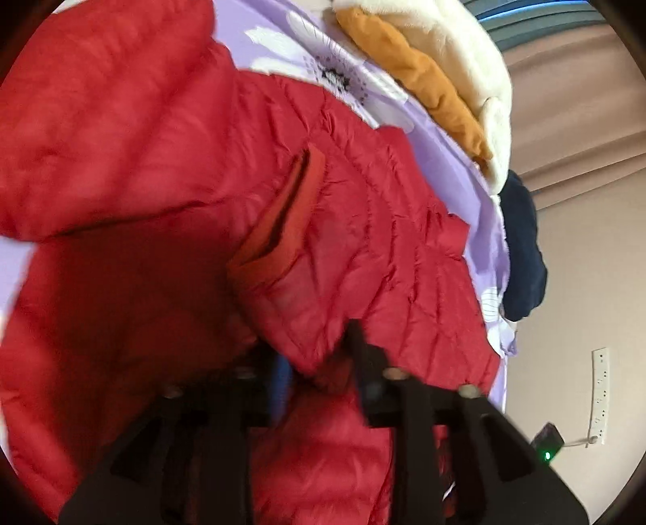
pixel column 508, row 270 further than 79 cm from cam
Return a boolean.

False

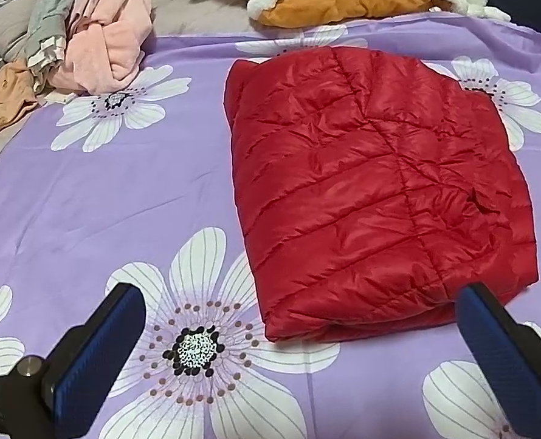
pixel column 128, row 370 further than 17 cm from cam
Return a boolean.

True

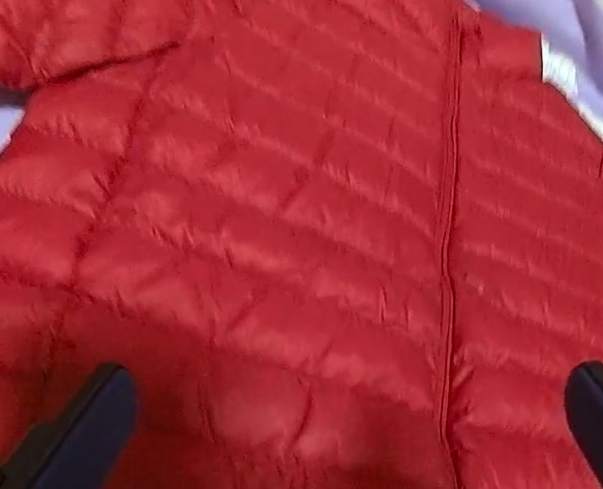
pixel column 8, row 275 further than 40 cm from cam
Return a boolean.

False

